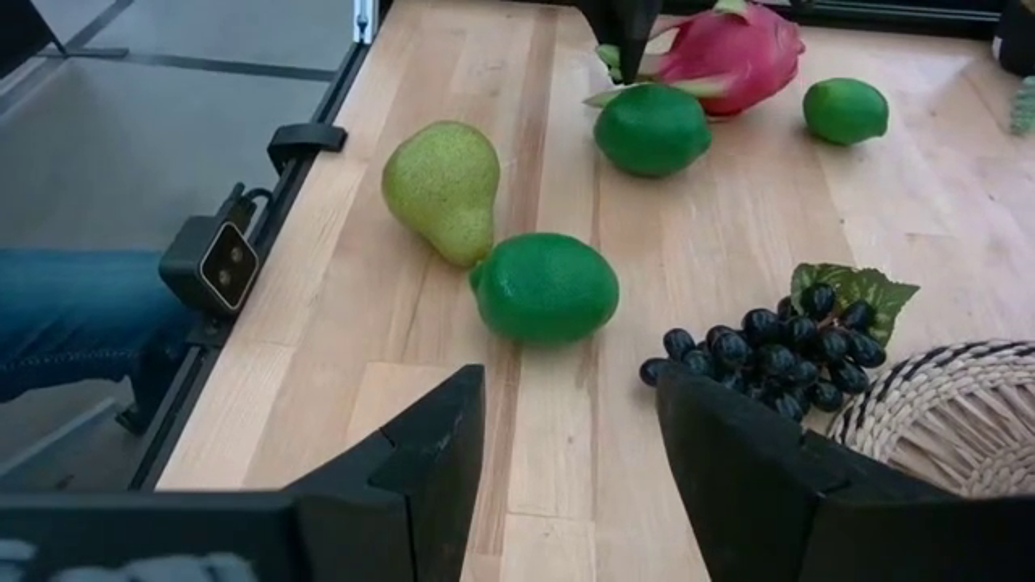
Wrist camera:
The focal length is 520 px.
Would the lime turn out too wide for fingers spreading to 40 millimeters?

Yep

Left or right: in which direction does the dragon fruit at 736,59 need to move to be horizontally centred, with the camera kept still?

left

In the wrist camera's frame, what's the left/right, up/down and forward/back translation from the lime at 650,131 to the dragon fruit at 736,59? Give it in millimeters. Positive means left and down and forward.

[-74, -65, +25]

